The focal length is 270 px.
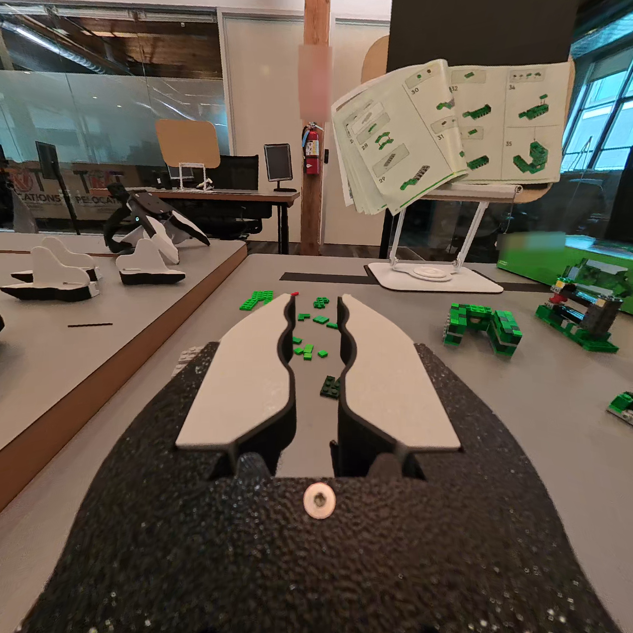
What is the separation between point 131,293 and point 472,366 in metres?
0.413

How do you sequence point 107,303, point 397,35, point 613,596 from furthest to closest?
point 397,35 > point 107,303 > point 613,596

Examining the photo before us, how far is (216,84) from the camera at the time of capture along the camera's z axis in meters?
3.190

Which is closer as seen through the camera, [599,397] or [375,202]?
[599,397]

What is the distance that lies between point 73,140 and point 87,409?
5045 millimetres

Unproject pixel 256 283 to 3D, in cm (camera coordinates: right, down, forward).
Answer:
(-10.8, -5.9, 47.3)

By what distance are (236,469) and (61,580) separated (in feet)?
0.101

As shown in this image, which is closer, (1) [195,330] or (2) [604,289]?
(1) [195,330]

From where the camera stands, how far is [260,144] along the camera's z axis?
3.377 meters

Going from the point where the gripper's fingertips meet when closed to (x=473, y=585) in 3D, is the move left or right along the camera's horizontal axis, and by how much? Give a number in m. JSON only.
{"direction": "right", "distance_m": 0.023}

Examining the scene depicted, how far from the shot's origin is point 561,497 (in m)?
0.163

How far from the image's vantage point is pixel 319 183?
7.704ft

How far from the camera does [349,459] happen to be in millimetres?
178

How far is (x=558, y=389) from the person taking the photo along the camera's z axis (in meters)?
0.251

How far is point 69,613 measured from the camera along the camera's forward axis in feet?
0.128

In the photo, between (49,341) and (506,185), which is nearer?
(49,341)

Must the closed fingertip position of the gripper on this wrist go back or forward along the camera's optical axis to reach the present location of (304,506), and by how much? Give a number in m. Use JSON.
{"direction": "back", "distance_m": 0.095}

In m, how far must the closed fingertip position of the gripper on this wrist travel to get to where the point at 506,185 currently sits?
0.470

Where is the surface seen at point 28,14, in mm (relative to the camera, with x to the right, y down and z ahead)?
(-3185, -3334, 2934)

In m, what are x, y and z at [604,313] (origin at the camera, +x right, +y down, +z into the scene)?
(0.334, -0.003, 0.308)

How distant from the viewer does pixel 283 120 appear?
325.6cm

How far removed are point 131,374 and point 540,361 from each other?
16.38 inches

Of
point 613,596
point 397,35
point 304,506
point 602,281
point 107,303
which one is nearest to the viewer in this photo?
point 304,506

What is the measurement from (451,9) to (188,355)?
0.621m

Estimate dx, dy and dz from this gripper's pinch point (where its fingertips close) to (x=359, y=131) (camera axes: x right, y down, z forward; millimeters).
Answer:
(69, -291, 285)

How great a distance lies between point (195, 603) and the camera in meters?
0.038

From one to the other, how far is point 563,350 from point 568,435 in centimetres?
15.7
